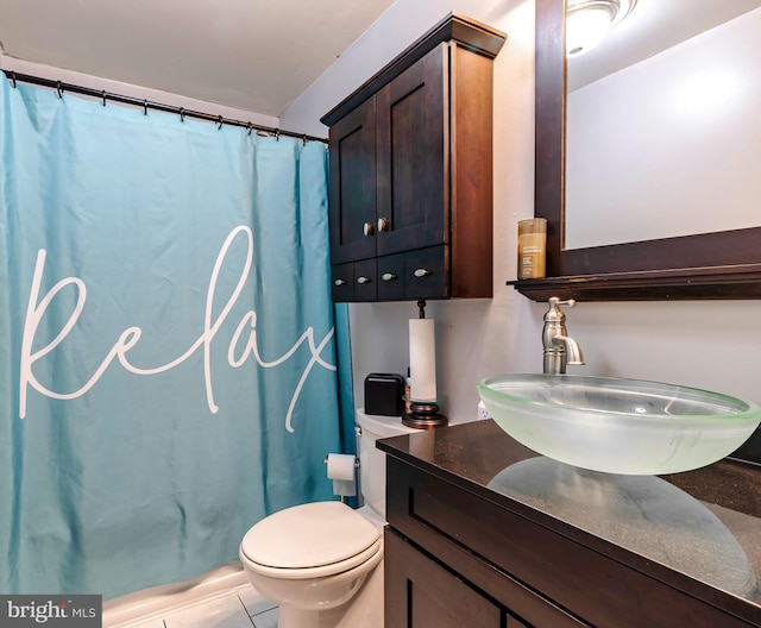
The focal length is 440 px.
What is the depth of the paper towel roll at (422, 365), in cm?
139.3
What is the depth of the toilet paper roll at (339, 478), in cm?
169.9
